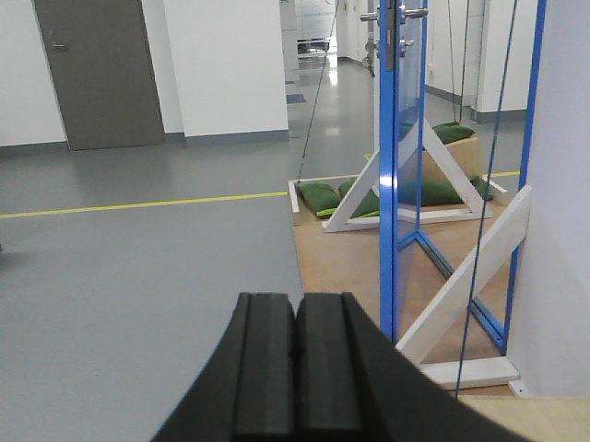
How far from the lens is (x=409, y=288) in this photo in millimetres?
1828

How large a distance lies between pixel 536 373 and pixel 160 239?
1867 mm

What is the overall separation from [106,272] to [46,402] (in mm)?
824

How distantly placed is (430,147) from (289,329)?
7.412 feet

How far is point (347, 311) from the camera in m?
0.106

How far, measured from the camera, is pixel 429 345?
131.1 centimetres

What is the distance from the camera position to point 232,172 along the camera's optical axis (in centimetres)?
352.1

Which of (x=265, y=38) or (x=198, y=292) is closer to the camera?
(x=198, y=292)

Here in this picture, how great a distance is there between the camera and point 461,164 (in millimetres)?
2661

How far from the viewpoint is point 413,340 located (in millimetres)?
1306

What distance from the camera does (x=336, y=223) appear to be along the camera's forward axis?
7.715 feet

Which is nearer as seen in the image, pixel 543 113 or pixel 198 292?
pixel 543 113

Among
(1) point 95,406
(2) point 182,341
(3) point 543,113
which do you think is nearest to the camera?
(3) point 543,113

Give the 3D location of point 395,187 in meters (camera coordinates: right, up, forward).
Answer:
(0.290, 0.057, 1.300)

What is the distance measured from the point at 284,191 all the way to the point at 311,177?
33.7cm

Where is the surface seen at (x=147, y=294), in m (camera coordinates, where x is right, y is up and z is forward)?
(-0.624, -0.370, 1.964)

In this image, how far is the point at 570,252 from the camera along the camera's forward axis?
3.395 ft

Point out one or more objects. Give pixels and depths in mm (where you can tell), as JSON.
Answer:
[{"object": "wooden platform", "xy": [346, 262], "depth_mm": 2064}, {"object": "blue door", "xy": [403, 176]}]
